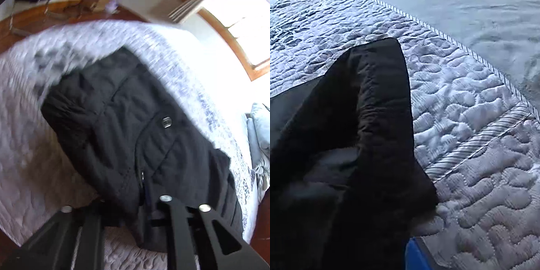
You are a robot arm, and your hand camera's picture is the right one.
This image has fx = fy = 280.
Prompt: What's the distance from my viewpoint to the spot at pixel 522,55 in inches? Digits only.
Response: 12.8

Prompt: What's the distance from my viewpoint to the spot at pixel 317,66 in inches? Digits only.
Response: 14.0

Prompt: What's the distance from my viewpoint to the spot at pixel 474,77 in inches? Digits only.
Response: 11.7

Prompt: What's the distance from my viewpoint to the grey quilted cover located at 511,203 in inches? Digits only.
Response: 8.1

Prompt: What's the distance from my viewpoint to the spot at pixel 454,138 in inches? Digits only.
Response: 9.9

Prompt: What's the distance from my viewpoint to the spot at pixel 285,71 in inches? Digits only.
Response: 14.4

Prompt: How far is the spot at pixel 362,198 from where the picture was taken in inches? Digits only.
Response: 6.9

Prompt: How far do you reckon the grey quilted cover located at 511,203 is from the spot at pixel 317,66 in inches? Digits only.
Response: 11.3

